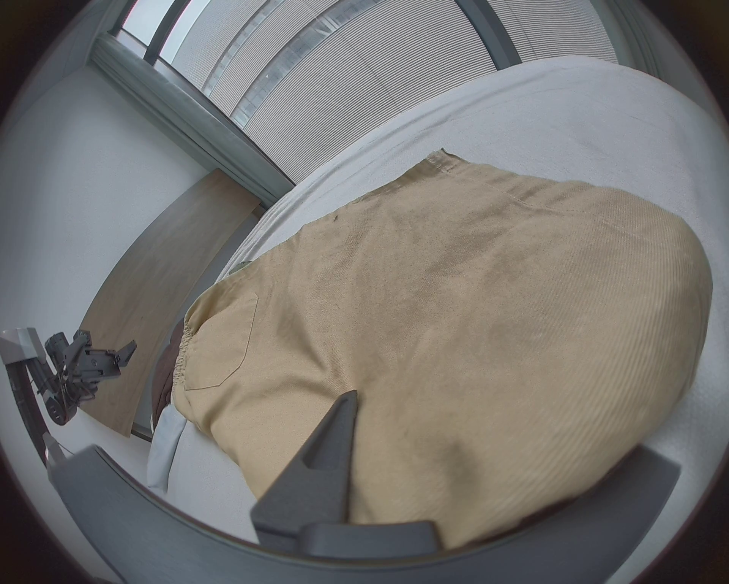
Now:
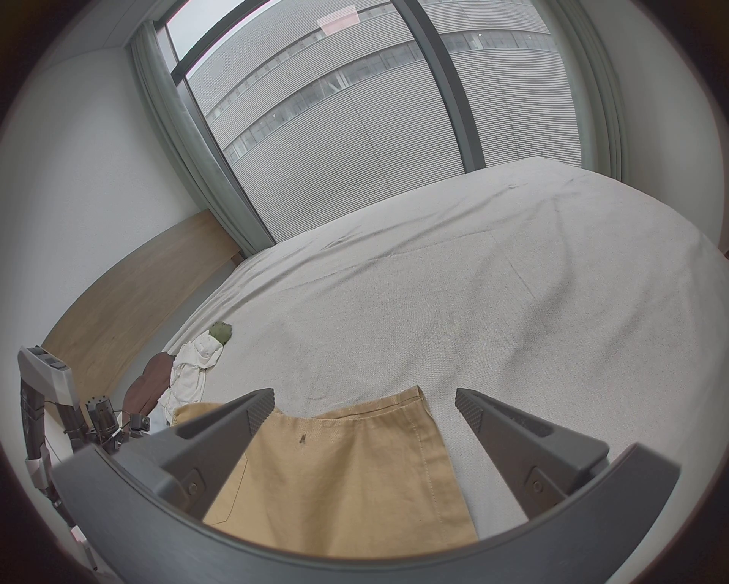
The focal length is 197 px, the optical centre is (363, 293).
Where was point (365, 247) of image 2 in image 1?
[406, 133]
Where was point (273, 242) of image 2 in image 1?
[293, 184]
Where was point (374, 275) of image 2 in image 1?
[432, 141]
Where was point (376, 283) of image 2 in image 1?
[439, 145]
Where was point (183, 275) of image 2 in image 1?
[205, 238]
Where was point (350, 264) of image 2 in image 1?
[391, 149]
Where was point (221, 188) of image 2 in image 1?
[227, 141]
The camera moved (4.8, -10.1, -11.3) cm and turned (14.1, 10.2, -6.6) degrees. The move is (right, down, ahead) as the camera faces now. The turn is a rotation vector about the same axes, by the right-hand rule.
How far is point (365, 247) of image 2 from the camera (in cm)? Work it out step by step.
Match in image 1: (406, 133)
Lens distortion: too large to triangulate
Estimated depth ≈ 52.4 cm
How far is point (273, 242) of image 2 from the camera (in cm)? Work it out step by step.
Match in image 1: (293, 184)
Lens distortion: too large to triangulate
Estimated depth ≈ 130.3 cm
